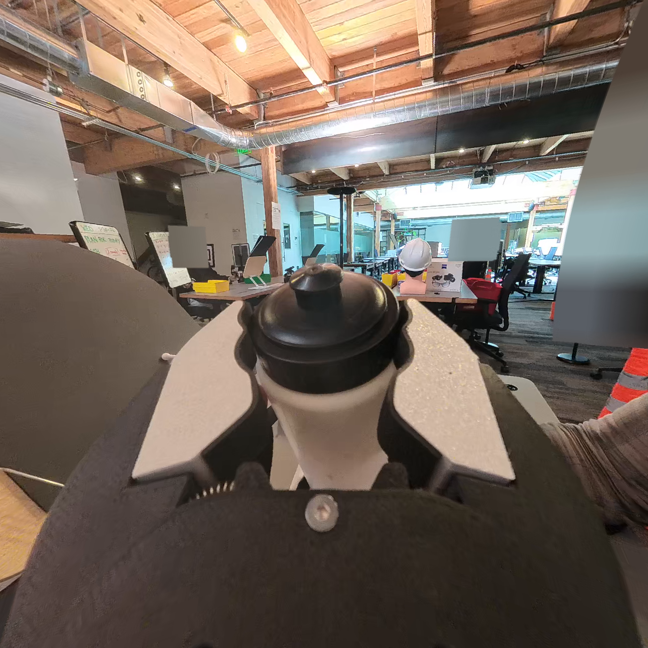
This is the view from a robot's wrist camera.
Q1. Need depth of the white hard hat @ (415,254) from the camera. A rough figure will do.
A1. 179 centimetres

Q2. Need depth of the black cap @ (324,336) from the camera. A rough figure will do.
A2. 10 centimetres

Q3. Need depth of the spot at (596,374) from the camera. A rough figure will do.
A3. 225 centimetres

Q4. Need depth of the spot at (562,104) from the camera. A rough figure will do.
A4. 315 centimetres

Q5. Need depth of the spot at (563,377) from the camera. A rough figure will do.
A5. 230 centimetres

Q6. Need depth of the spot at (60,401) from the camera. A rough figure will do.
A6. 26 centimetres

